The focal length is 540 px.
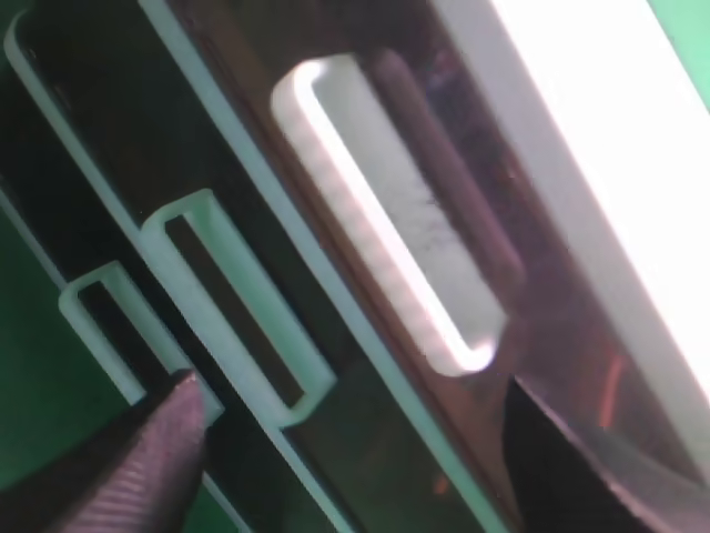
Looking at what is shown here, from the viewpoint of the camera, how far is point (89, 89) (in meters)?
0.242

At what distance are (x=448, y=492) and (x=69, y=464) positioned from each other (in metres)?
0.193

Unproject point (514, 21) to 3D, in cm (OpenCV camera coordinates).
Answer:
(4.0, -5.8, 14.2)

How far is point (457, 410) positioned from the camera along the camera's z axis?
0.697 ft

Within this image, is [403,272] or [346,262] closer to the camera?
[403,272]

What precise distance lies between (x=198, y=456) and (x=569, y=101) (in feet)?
0.437

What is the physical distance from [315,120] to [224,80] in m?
0.068

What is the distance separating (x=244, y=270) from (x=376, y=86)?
0.101 meters

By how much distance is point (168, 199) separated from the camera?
24.5 centimetres

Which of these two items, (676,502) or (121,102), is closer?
(676,502)

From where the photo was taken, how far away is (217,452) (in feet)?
1.013

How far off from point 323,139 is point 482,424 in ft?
0.423

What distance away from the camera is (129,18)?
21.5cm

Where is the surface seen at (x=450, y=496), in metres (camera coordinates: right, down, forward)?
(0.040, 0.108, 0.237)

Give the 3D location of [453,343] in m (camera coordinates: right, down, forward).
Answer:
(0.028, 0.028, 0.158)

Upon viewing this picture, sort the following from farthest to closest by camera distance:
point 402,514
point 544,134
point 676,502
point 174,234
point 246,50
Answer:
point 402,514
point 174,234
point 246,50
point 544,134
point 676,502

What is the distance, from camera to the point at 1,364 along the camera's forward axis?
29.4 centimetres

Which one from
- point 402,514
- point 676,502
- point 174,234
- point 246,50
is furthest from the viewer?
point 402,514

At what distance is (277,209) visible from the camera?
0.688ft

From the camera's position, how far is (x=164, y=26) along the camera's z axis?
0.655 ft

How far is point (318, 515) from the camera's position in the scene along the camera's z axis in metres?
0.288

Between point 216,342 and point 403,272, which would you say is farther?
point 216,342

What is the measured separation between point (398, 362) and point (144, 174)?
14.0cm
